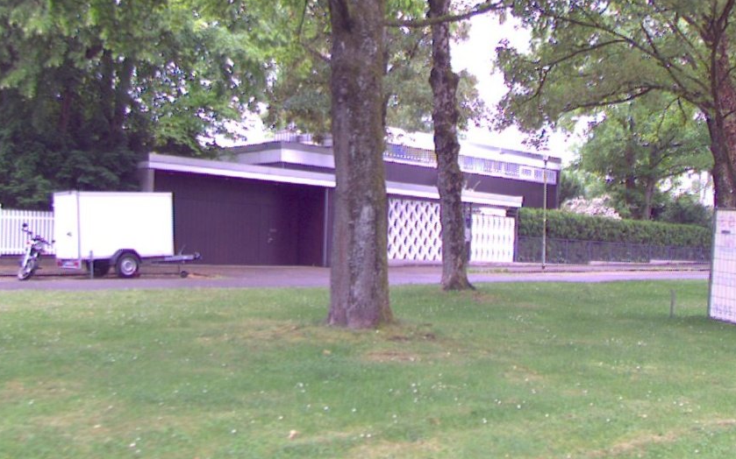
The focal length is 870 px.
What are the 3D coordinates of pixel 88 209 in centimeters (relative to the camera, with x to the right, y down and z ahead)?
(-668, -45, 2079)

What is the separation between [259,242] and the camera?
32.5m

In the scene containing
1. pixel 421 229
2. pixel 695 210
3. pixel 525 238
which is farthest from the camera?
pixel 695 210

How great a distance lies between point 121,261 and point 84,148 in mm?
7212

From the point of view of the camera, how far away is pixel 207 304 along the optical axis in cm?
1286

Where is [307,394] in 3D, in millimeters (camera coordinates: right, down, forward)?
(-490, 1304, 7086)

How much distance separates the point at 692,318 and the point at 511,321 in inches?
131

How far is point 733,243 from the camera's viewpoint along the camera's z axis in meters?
14.0

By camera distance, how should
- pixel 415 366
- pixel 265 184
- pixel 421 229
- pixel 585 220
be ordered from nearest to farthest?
pixel 415 366
pixel 265 184
pixel 421 229
pixel 585 220

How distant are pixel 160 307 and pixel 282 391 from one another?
5325mm

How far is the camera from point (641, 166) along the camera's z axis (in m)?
52.2

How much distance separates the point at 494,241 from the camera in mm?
39362

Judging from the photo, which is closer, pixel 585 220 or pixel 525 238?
pixel 525 238

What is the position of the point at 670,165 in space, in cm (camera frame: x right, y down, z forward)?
(1912, -388, 5523)

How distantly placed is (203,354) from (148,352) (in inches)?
20.8

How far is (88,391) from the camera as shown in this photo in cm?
699

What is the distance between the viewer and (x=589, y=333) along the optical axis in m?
11.7

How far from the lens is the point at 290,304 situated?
1339cm

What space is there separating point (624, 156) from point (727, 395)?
46.5m

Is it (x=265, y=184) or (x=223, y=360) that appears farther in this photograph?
(x=265, y=184)

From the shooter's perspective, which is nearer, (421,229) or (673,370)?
(673,370)

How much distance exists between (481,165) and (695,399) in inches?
1598

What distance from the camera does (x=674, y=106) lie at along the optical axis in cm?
2858
